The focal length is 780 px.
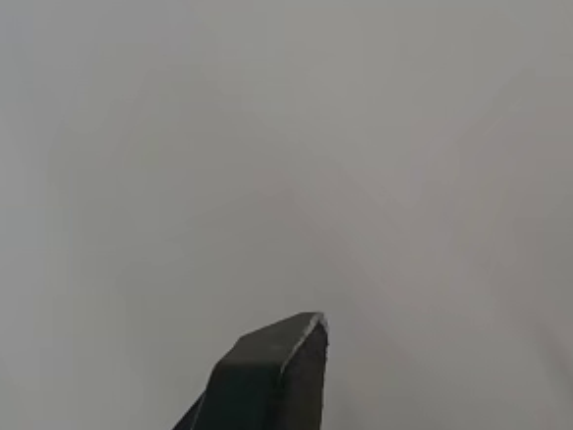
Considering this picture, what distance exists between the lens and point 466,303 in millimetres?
140

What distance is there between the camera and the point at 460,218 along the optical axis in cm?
14.8

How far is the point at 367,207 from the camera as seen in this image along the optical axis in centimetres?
15.6

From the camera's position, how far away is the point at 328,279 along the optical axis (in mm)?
152

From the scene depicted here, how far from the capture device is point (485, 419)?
0.125 metres

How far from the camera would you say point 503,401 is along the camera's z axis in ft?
0.415

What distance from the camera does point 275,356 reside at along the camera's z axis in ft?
0.256

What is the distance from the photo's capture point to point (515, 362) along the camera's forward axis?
130 millimetres

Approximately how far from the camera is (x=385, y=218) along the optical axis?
154mm
